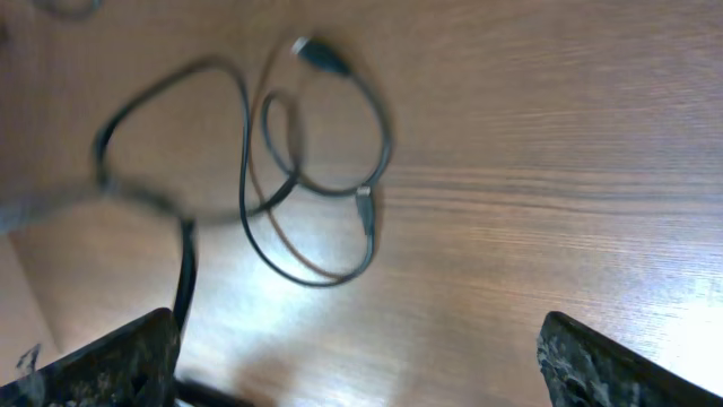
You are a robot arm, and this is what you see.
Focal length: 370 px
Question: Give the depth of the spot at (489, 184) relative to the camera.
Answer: 27.6 centimetres

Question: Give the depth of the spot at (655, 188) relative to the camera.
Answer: 22.9 centimetres

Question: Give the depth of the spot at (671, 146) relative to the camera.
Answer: 21.9 centimetres

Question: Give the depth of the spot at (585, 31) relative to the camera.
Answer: 22.1 centimetres

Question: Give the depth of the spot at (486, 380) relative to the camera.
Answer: 33.0 centimetres

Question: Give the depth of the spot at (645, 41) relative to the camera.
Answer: 21.0 centimetres

